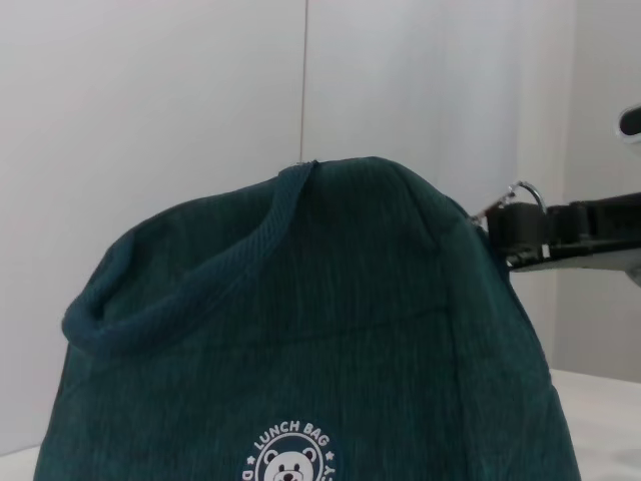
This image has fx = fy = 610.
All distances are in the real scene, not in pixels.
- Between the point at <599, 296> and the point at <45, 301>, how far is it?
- roughly 1.37 m
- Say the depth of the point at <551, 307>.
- I'd say 1.52 m.
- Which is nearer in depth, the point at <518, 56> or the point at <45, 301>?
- Looks like the point at <45, 301>.
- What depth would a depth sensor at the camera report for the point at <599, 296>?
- I'd estimate 1.50 m.
